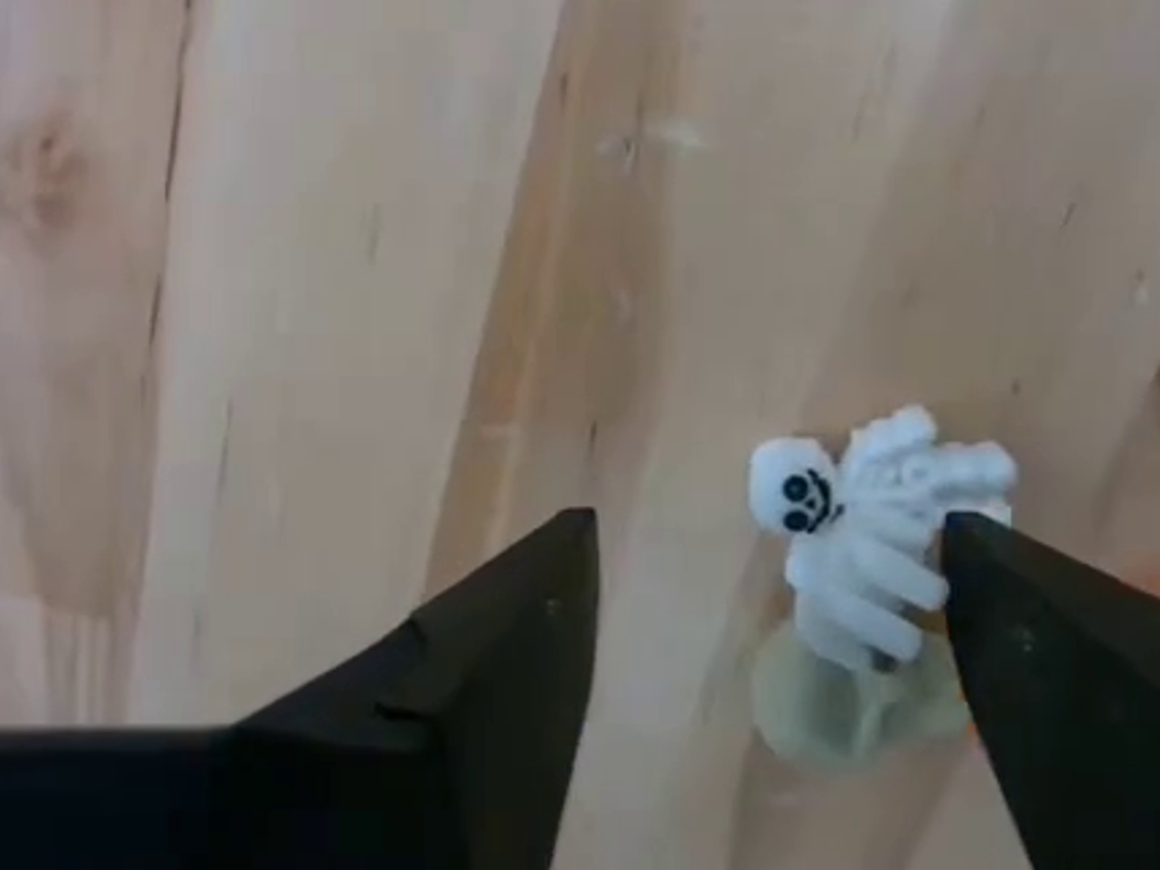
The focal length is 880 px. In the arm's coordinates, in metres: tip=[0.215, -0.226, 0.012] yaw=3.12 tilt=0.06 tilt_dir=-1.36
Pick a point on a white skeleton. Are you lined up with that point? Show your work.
White skeleton: pixel (863, 537)
Going straight down, the gripper lands at: (769, 515)
Gap right in the image ≈ 0.012 m
Gap up in the image ≈ -0.003 m
Image right, in the arm's axes = (cos(yaw), sin(yaw)) = (cos(3.12), sin(3.12)) = (-1.000, 0.022)
Image up, in the arm's axes = (-sin(yaw), cos(yaw)) = (-0.022, -1.000)
Move = gap right × image right + gap up × image up = 0.012 × (-1.000, 0.022) + (-0.003) × (-0.022, -1.000) = (-0.012, 0.003) m
Target = tip + move = (0.215, -0.226) + (-0.012, 0.003) = (0.203, -0.223) m
Distance to move = √((-0.012)² + 0.003²) = 0.012 m
Lined up (within 0.02 m)? 0.012 < 0.02, so yes
